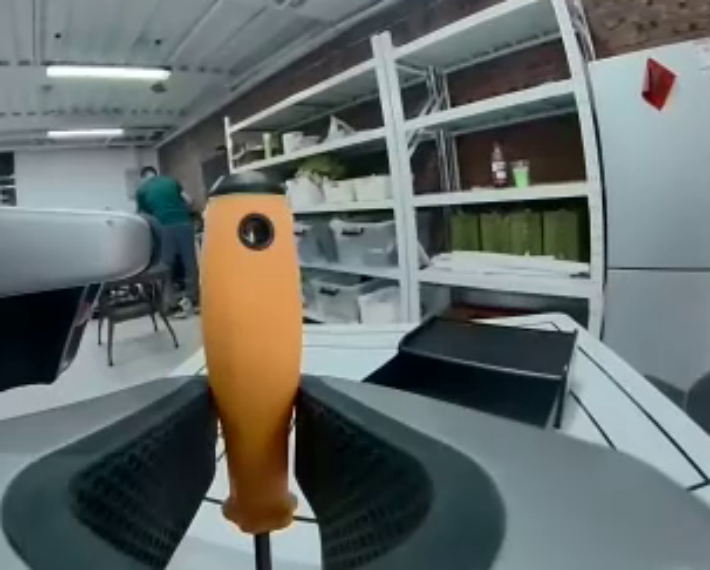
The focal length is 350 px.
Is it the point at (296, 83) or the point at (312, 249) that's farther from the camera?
The point at (296, 83) is more distant.
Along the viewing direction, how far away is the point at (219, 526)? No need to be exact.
It's about 0.3 meters away.
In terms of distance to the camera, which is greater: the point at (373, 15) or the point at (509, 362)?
The point at (373, 15) is deeper.
